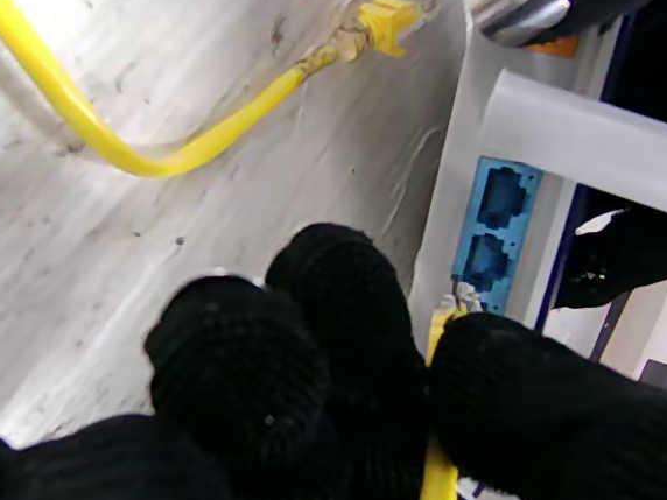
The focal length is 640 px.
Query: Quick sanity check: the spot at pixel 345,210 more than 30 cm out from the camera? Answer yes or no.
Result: No.
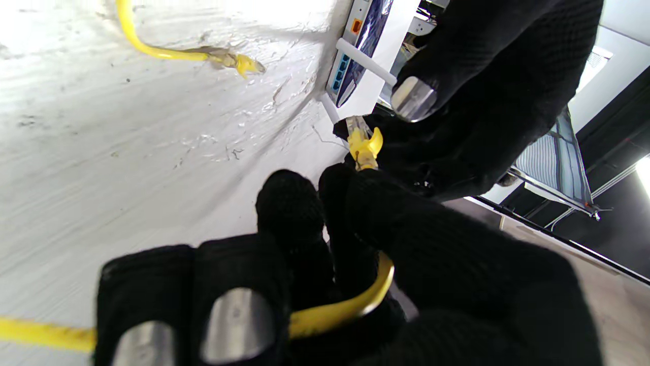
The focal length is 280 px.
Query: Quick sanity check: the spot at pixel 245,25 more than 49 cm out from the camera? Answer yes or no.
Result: No.
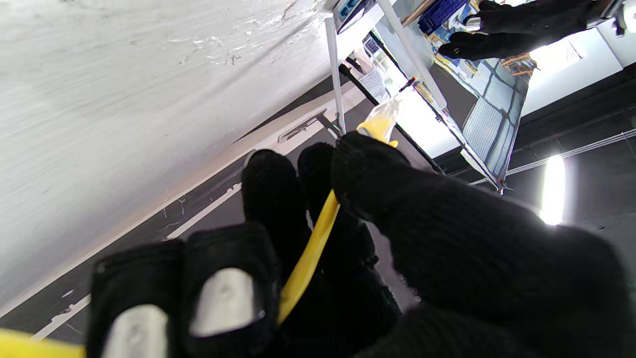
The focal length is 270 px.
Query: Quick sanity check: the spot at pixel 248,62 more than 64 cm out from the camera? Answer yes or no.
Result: No.
